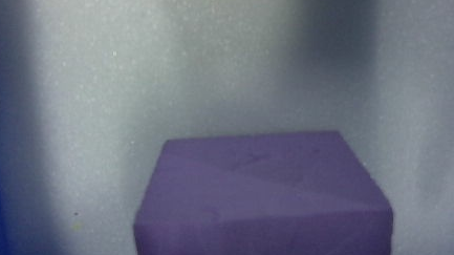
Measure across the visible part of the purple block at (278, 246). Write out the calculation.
Real size ~ 5.9 cm
Opposite edges: (136, 246), (390, 246)
Size in pixels = 390 - 136 = 254 px
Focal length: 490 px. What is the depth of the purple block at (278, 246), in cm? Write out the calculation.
Depth = focal length * real size / size in pixels = 490 * 5.9 / 254 = 11.4 cm
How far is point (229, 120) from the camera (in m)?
0.166
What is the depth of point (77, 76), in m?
0.160
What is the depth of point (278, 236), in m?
0.110
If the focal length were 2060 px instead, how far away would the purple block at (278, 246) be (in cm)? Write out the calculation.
Depth = focal length * real size / size in pixels = 2060 * 5.9 / 254 = 47.9 cm
